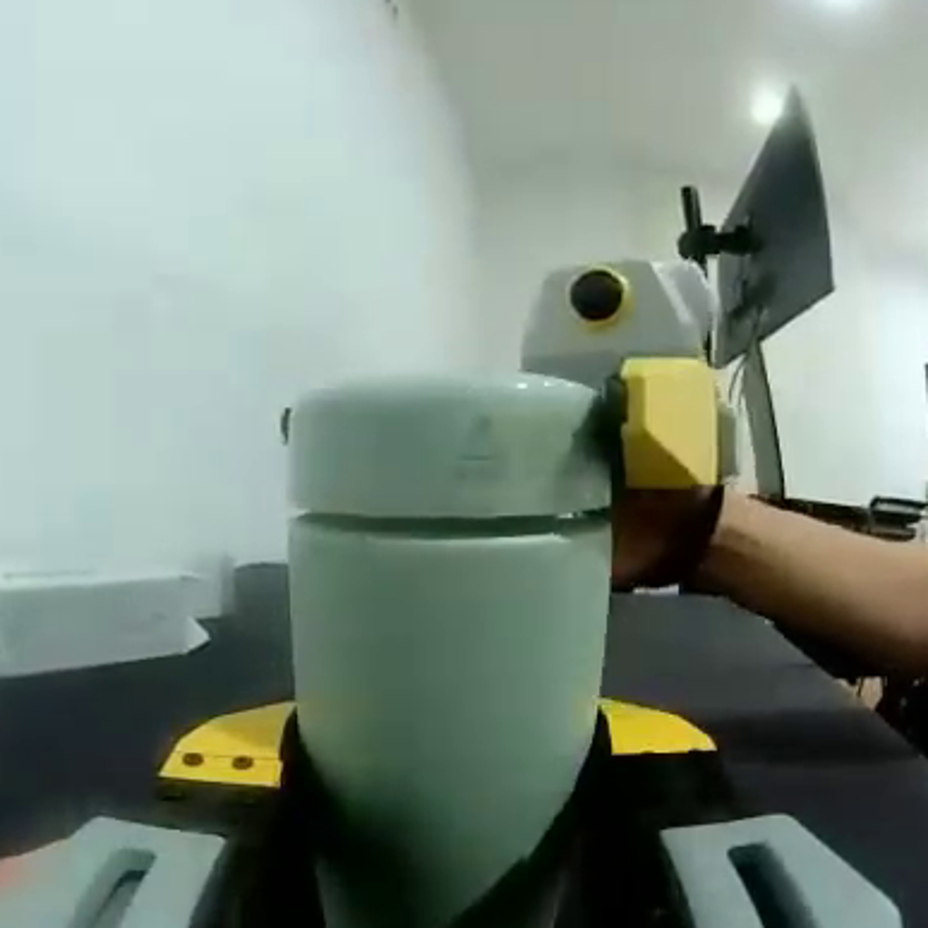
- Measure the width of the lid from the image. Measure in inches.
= 0.7
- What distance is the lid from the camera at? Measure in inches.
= 2.7
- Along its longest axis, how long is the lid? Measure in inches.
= 1.9
